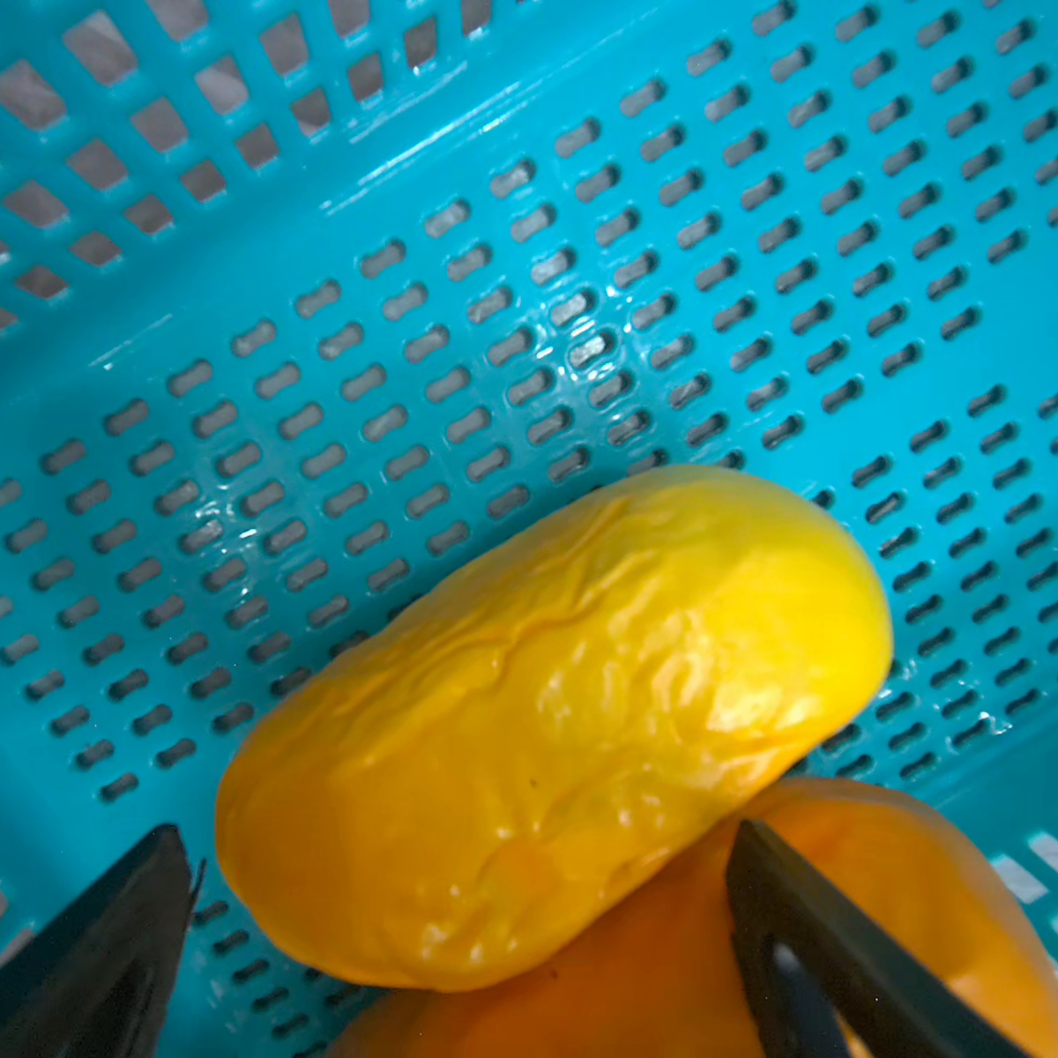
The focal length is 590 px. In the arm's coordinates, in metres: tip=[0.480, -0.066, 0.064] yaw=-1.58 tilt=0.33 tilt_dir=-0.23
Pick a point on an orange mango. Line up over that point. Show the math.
Orange mango: at (667, 989)
Where the gripper would land: (463, 853)
Offset right in the picture ≈ 0.029 m
Offset up in the picture ≈ -0.012 m
Picture right, in the arm's axes = (cos(yaw), sin(yaw)) = (cos(-1.58), sin(-1.58)) = (-0.009, -1.000)
Picture up, in the arm's axes = (-sin(yaw), cos(yaw)) = (1.000, -0.009)
Move = offset right · picture right + offset up · picture up = 0.029 · (-0.009, -1.000) + (-0.012) · (1.000, -0.009) = (-0.012, -0.029) m
New position = tip + move = (0.480, -0.066) + (-0.012, -0.029) = (0.468, -0.095) m
Distance to move = √((-0.012)² + (-0.029)²) = 0.031 m
Lined up before the move (within 0.02 m)? 0.031 ≥ 0.02, so no
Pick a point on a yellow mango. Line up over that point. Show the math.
Yellow mango: at (548, 725)
Where the gripper would land: (463, 853)
Offset right in the picture ≈ 0.013 m
Offset up in the picture ≈ 0.023 m
Picture right, in the arm's axes = (cos(yaw), sin(yaw)) = (cos(-1.58), sin(-1.58)) = (-0.009, -1.000)
Picture up, in the arm's axes = (-sin(yaw), cos(yaw)) = (1.000, -0.009)
Move = offset right · picture right + offset up · picture up = 0.013 · (-0.009, -1.000) + 0.023 · (1.000, -0.009) = (0.023, -0.013) m
New position = tip + move = (0.480, -0.066) + (0.023, -0.013) = (0.503, -0.079) m
Distance to move = √(0.023² + (-0.013)²) = 0.026 m
Lined up before the move (within 0.02 m)? 0.026 ≥ 0.02, so no
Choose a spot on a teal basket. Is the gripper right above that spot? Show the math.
Teal basket: at (460, 319)
Where the gripper would land: (463, 853)
Offset right in the picture ≈ 0.003 m
Offset up in the picture ≈ 0.084 m
Picture right, in the arm's axes = (cos(yaw), sin(yaw)) = (cos(-1.58), sin(-1.58)) = (-0.009, -1.000)
Picture up, in the arm's axes = (-sin(yaw), cos(yaw)) = (1.000, -0.009)
Move = offset right · picture right + offset up · picture up = 0.003 · (-0.009, -1.000) + 0.084 · (1.000, -0.009) = (0.084, -0.004) m
New position = tip + move = (0.480, -0.066) + (0.084, -0.004) = (0.564, -0.070) m
Distance to move = √(0.084² + (-0.004)²) = 0.084 m
Lined up (within 0.02 m)? 0.084 ≥ 0.02, so no
